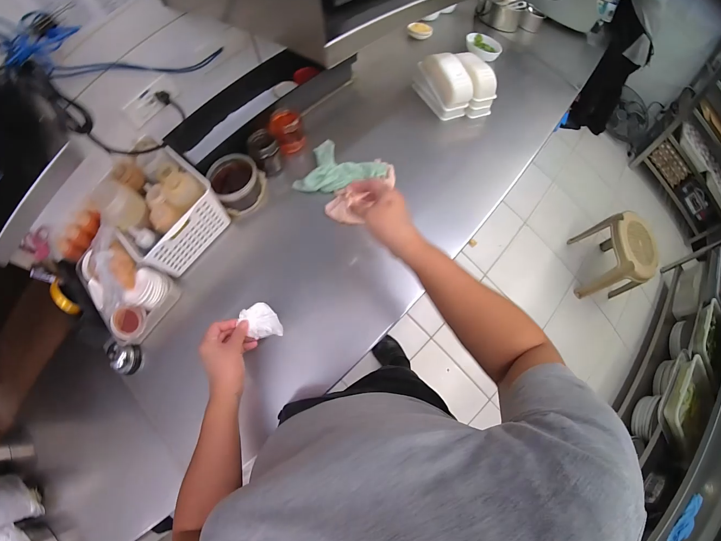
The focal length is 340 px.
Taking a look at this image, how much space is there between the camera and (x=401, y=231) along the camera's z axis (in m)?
0.415

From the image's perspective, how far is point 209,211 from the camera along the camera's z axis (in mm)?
542

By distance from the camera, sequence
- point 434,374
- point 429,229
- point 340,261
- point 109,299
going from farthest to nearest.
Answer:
point 434,374, point 429,229, point 340,261, point 109,299

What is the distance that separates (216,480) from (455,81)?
32.52 inches

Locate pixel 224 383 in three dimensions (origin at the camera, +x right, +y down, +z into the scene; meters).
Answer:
(-0.180, 0.151, 0.403)

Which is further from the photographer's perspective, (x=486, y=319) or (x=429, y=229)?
(x=429, y=229)

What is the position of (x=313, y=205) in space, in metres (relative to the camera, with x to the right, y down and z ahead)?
(-0.099, -0.141, 0.703)

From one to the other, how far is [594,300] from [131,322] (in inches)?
77.90

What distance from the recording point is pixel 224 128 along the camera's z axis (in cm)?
69.1

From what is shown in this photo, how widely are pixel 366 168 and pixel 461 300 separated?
1.226 feet

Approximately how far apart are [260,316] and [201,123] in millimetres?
488

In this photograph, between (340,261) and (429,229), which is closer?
(340,261)

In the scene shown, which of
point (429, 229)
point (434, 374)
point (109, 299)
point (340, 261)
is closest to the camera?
point (109, 299)

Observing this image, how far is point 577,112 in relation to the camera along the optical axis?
170.8 centimetres

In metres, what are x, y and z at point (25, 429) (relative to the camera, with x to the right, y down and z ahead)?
(-0.975, 0.459, 0.514)

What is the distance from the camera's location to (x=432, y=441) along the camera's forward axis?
208 mm

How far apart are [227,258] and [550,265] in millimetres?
1559

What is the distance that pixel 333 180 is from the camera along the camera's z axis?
64.0cm

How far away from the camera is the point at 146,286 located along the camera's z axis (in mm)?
520

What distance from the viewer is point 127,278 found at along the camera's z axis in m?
0.510

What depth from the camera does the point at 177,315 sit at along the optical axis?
60.8 cm

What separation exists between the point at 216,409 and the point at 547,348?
1.402ft
